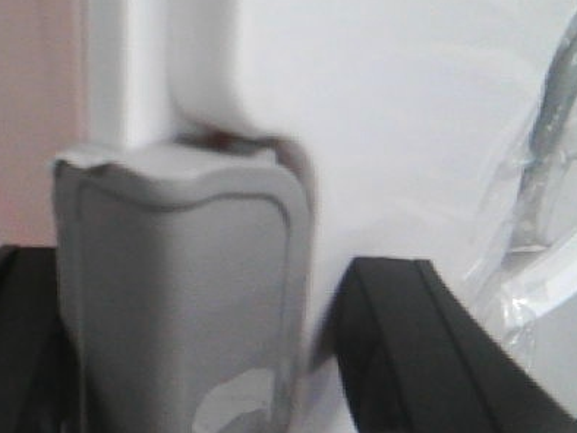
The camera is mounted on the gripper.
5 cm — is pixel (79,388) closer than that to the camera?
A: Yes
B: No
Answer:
B
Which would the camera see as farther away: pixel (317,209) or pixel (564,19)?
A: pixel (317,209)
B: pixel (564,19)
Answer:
B
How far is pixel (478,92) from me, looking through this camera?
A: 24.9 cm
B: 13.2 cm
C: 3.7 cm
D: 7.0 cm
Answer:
B
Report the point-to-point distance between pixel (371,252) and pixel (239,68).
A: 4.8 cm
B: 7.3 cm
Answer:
A
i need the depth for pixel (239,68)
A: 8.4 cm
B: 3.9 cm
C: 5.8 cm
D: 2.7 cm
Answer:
A
